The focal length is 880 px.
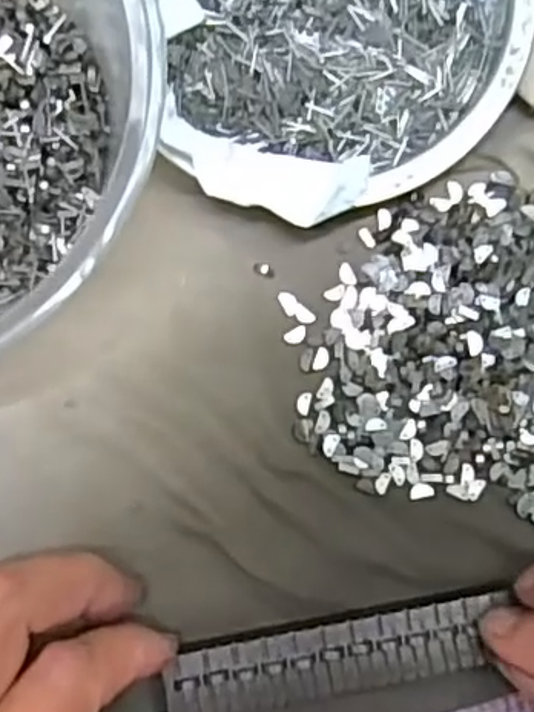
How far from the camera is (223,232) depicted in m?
0.252

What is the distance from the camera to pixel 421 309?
0.821 ft

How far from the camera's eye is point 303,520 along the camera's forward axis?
0.253 meters

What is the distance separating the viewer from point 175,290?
25.1cm

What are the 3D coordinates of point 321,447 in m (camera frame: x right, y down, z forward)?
(0.015, 0.026, 0.252)

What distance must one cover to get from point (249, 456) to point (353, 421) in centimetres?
3.1

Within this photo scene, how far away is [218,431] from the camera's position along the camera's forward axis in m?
0.252

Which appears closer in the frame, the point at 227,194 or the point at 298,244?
the point at 227,194

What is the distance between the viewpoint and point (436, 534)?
0.832 ft

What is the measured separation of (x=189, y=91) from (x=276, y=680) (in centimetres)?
16.7

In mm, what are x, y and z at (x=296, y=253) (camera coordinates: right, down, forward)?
(9, -30, 253)

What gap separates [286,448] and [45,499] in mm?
69

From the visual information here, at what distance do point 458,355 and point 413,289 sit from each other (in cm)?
2.3

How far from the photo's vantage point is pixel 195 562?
9.95 inches

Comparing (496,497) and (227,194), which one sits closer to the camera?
(227,194)

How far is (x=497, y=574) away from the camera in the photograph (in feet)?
0.832

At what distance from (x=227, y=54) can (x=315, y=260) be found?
0.217ft

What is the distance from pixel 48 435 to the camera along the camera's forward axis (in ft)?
0.814

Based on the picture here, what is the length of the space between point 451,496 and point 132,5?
0.158 metres

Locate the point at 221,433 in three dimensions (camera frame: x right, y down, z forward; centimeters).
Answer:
(-1.3, 2.2, 25.2)
